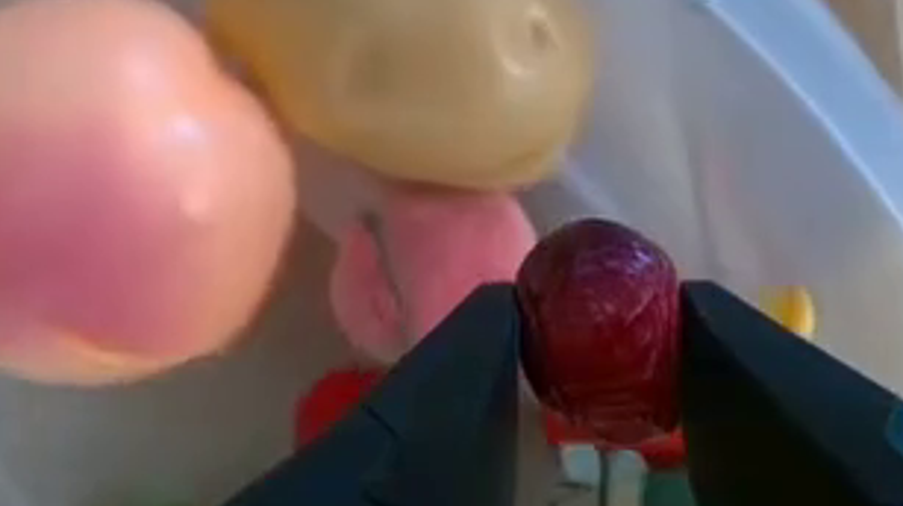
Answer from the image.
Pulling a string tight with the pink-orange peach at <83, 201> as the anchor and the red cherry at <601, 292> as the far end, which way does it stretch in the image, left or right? right
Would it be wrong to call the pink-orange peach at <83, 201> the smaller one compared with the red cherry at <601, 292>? yes
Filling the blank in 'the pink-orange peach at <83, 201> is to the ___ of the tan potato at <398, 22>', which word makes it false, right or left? right
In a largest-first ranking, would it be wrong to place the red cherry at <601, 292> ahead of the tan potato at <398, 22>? yes
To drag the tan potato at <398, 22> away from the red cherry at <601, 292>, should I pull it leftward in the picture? yes
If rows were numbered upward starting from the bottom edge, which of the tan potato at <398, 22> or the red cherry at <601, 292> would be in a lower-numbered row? the red cherry
